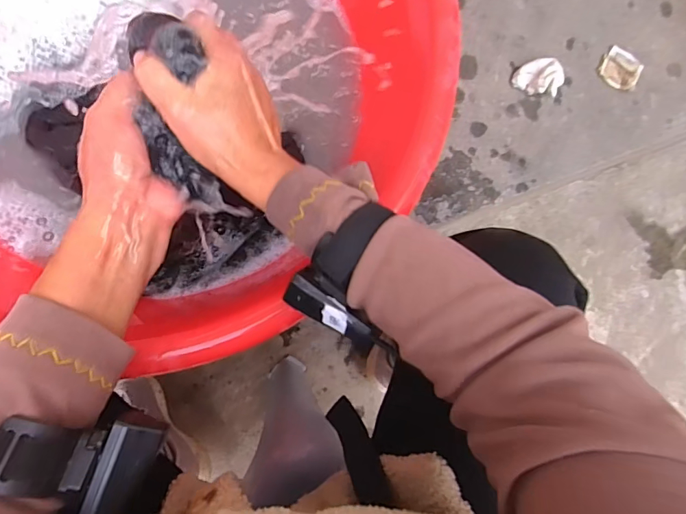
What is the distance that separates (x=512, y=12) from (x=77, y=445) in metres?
0.699

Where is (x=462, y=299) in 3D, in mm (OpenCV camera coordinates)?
(64, 23, 235)

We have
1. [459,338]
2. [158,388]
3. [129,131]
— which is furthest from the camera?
[158,388]

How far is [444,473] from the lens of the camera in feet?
1.020

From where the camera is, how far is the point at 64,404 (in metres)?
0.248

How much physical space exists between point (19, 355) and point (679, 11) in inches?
35.59

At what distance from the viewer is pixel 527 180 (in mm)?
598

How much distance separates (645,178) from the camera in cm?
89.9

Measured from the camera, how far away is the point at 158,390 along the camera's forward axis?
0.716m

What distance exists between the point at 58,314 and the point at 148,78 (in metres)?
0.155

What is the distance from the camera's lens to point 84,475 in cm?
25.2

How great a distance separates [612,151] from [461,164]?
230 mm

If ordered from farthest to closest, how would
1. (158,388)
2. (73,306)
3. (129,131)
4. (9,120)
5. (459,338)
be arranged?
(158,388), (9,120), (129,131), (73,306), (459,338)

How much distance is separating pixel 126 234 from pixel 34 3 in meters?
0.368

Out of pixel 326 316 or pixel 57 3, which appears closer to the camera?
pixel 326 316

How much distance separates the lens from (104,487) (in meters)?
0.252

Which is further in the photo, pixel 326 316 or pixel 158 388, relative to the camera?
pixel 158 388

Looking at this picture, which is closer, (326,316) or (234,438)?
(326,316)

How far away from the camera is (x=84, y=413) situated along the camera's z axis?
0.857 feet

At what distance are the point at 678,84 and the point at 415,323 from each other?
26.17 inches

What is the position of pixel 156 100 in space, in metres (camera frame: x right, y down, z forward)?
(-0.120, -0.101, 0.281)

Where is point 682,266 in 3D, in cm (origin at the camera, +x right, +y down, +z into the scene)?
(69.5, 2.0, 89.2)

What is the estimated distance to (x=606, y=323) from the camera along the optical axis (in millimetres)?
852
